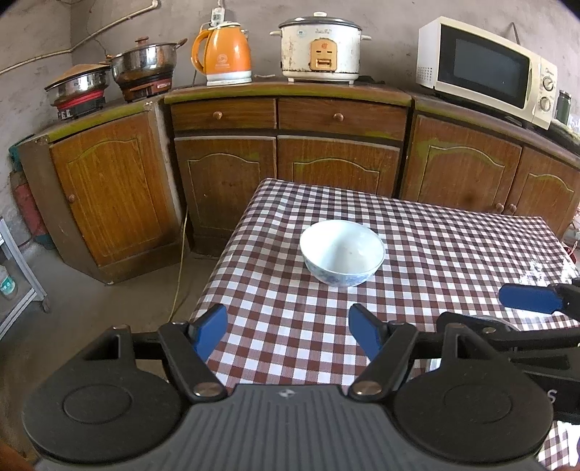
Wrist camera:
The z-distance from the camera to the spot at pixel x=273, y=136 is 75.4cm.
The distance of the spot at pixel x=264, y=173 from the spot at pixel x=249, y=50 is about 46.5cm.
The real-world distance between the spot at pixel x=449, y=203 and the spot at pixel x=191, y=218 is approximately 94.4cm.
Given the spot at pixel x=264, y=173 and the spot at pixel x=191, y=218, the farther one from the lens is the spot at pixel x=191, y=218.
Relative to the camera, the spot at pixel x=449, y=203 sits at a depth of 72.5cm.
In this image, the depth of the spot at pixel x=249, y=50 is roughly 75.4cm.
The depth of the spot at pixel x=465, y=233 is 52.4cm.
